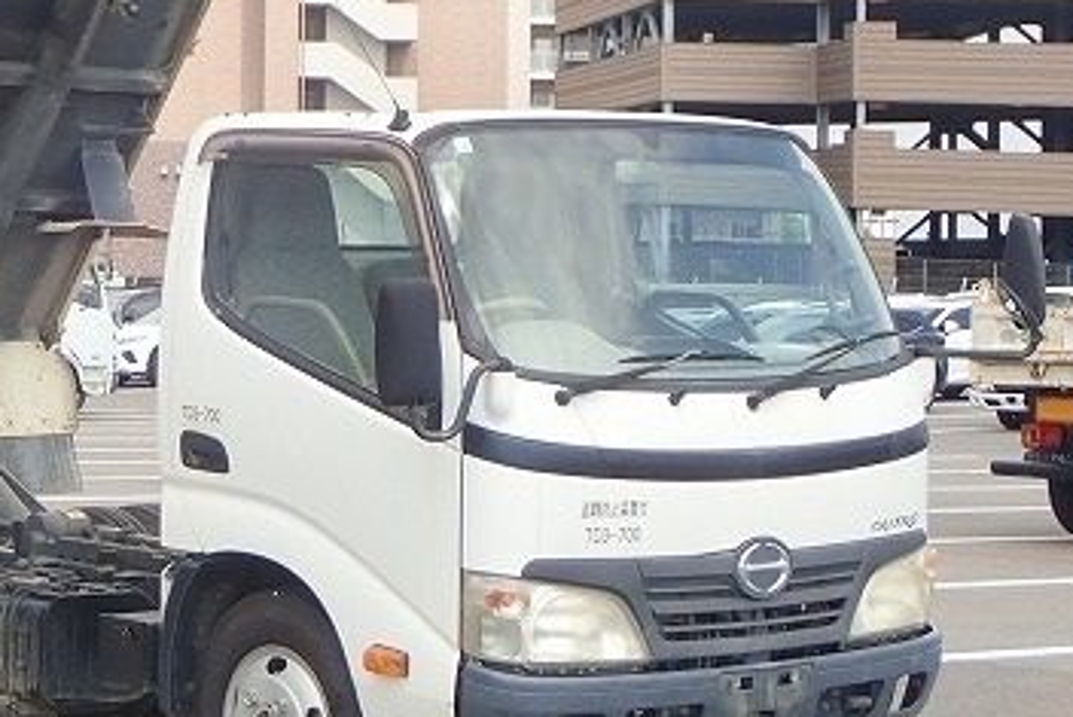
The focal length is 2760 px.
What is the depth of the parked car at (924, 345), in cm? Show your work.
Edge pixels: (924, 307), (934, 402)
True span ≈ 29.8 cm
Span in the image = √((934 − 924)² + (402 − 307)²) = 96 px
Distance from the camera = focal length × true span ÷ span in the image = 2760 × 29.8 ÷ 96 = 856.8 cm
